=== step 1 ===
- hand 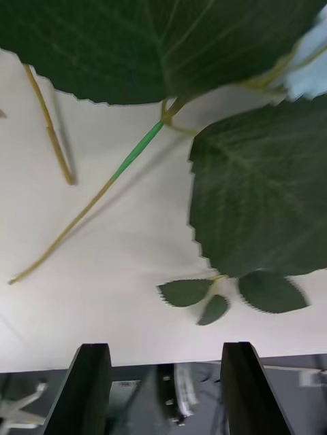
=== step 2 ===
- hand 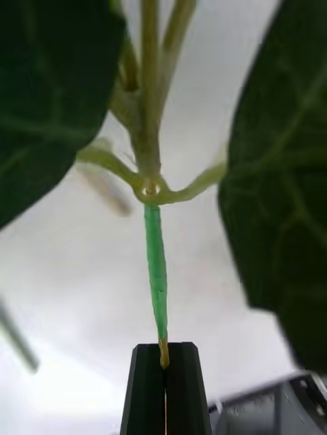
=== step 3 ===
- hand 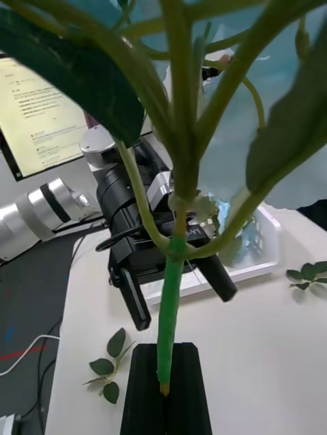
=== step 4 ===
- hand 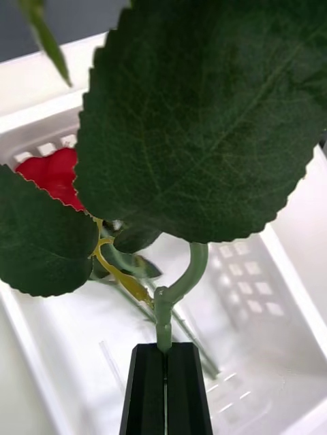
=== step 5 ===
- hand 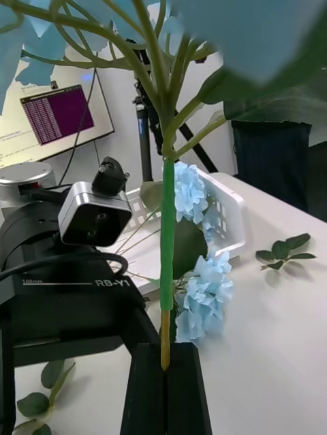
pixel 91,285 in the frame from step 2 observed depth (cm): 19.3
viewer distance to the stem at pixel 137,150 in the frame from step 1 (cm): 15.4
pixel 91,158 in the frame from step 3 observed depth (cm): 36.9
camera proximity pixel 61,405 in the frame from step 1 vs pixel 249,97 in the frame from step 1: pixel 61,405 in the frame from step 1
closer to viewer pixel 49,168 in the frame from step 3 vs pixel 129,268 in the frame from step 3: pixel 129,268 in the frame from step 3
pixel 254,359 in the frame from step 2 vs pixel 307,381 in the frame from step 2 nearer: pixel 254,359 in the frame from step 2
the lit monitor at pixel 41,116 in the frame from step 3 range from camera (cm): 155.4
